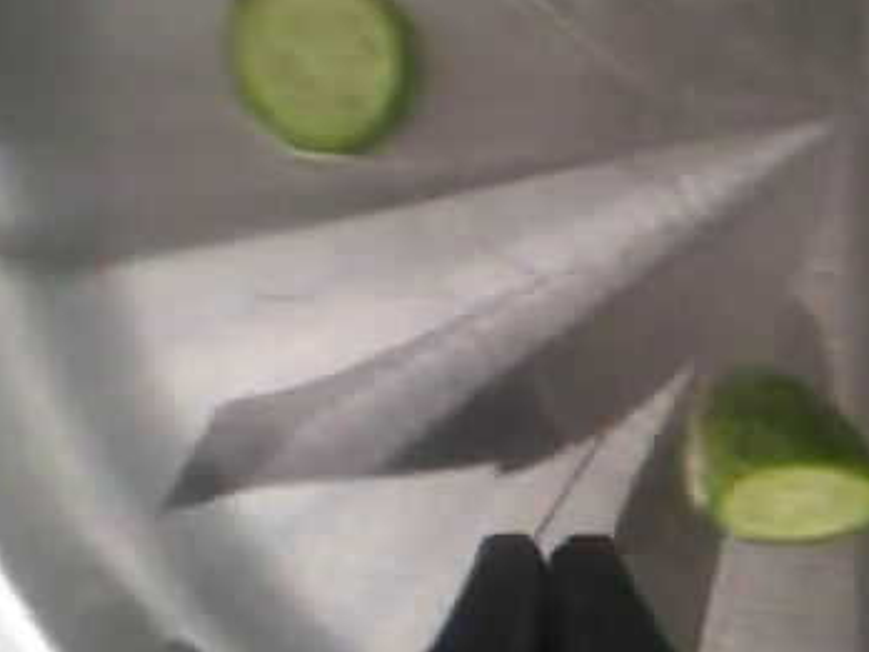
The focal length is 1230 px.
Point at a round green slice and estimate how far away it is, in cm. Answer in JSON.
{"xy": [320, 43], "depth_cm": 15.6}
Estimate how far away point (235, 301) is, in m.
0.169
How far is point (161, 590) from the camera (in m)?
0.171
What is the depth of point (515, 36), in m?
0.168
